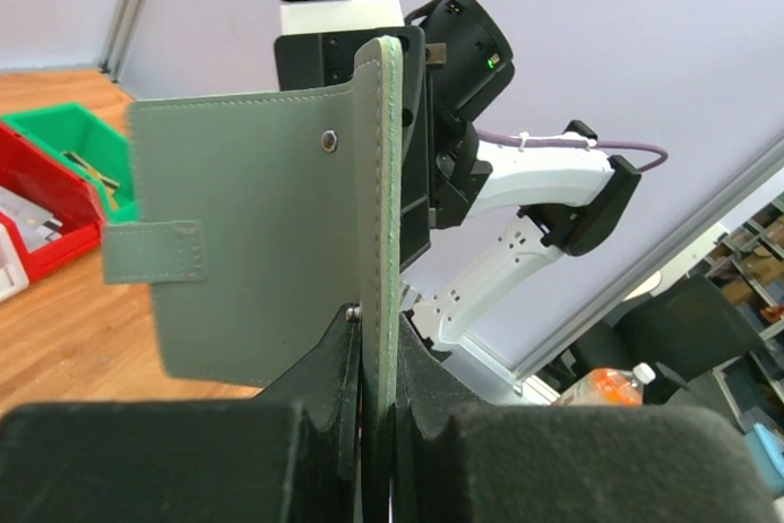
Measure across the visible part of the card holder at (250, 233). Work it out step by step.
Physical size ≈ 10.2 cm
Edge pixels: (252, 94), (252, 384)
Size in the image = 384 - 94 = 290 px
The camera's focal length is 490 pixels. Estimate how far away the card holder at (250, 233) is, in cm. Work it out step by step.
Depth = focal length × physical size / size in the image = 490 × 10.2 / 290 = 17.2 cm
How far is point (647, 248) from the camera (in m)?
0.82
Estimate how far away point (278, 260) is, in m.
0.17
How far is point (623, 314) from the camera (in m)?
2.83
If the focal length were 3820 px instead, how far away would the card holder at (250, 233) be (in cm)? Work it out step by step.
Depth = focal length × physical size / size in the image = 3820 × 10.2 / 290 = 134.4 cm
